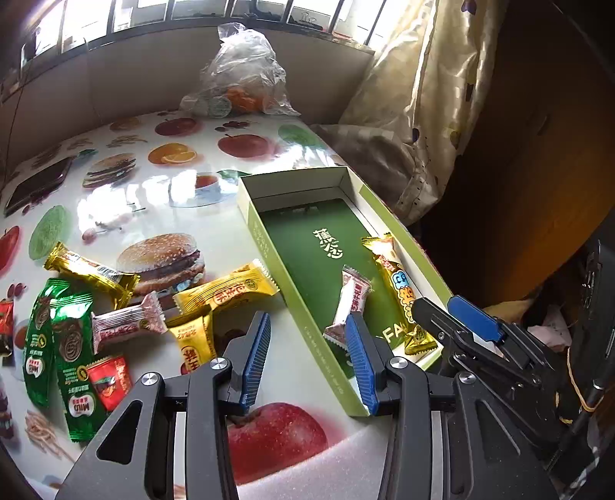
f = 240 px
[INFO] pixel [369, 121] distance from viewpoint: 611 millimeters
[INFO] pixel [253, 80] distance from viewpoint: 333 millimeters
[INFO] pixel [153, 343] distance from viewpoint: 150 millimeters
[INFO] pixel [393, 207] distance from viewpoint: 591 millimeters
